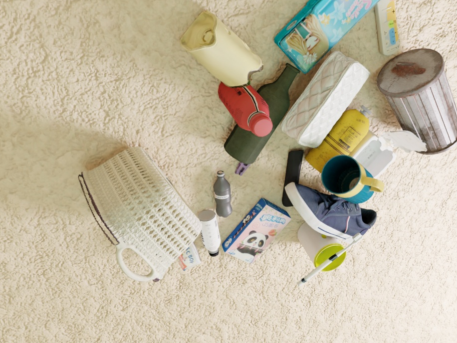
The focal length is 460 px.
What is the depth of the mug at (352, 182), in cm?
94.9
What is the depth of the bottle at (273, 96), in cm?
89.6
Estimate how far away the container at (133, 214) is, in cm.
82.6
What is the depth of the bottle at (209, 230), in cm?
102.7
